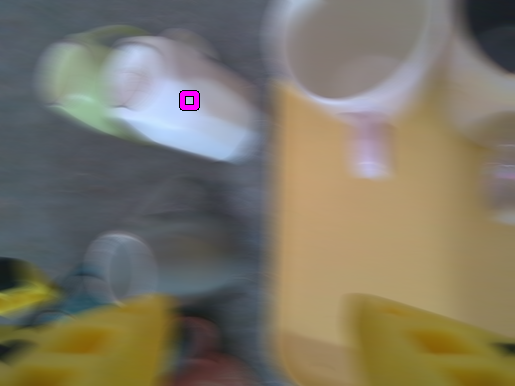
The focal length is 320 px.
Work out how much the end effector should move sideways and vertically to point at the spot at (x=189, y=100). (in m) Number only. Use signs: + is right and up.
(-0.049, +0.034)
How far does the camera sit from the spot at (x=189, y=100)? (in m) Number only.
0.213
